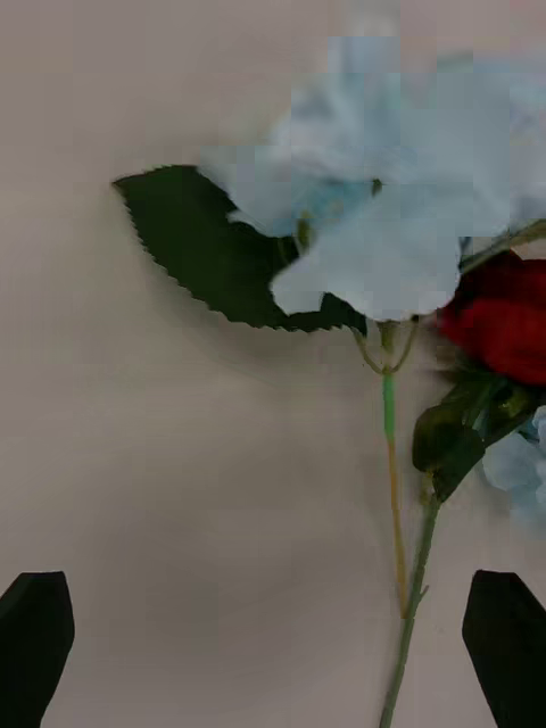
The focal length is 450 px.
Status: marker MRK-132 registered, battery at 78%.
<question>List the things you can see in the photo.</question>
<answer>Pale blue flowers, a red flower, green leaves, stems, two dark gripper fingers</answer>
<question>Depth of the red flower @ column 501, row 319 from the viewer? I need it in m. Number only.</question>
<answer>0.206</answer>
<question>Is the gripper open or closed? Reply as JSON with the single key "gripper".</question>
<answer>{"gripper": "open"}</answer>
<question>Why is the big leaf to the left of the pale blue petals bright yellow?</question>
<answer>That leaf isn't yellow; it is dark green.</answer>
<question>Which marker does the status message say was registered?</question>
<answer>The registered marker is MRK-132.</answer>
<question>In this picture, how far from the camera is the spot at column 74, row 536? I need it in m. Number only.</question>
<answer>0.189</answer>
